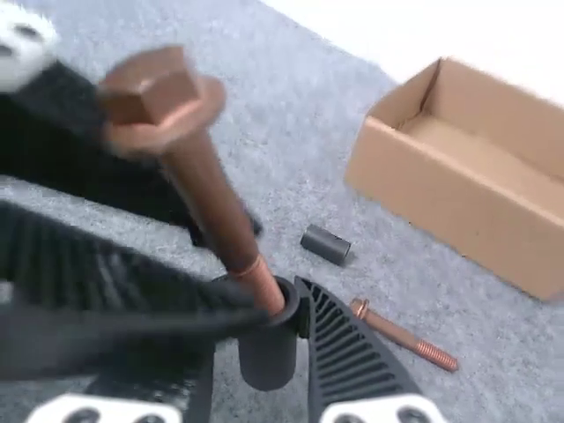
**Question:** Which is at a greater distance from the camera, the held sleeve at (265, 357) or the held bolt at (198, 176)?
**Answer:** The held sleeve.

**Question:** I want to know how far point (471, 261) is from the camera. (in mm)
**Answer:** 321 millimetres.

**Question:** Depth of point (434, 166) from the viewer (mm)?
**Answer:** 295 millimetres.

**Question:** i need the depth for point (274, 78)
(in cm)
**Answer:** 45.5 centimetres.

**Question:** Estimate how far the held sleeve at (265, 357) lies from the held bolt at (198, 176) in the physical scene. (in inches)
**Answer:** 3.0 inches.

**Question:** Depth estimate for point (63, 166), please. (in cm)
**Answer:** 8.8 centimetres.

